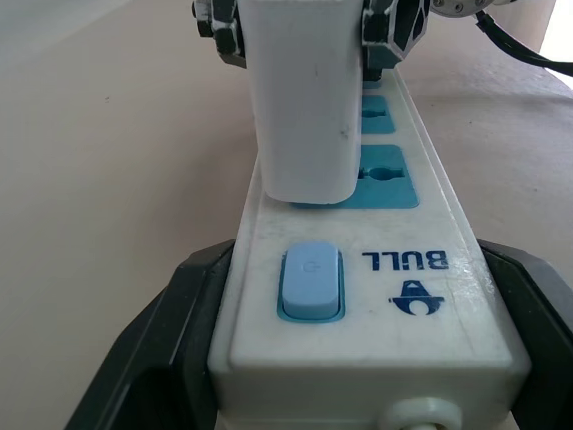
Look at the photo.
One statement says the long white power strip located at x=376, y=373 is right of the image centre; another says it is left. Which should be accepted, the first or the second?
Answer:
The first.
Sweeping sideways from the photo's centre, which direction gets you to the edge without ever passing the long white power strip located at x=376, y=373, right or left?
Answer:
Left.
Taking image rows numbered from the top, is the row of the long white power strip located at x=376, y=373 minus the row of the blue switch located at x=311, y=267 negative or positive?
Answer:
Positive.
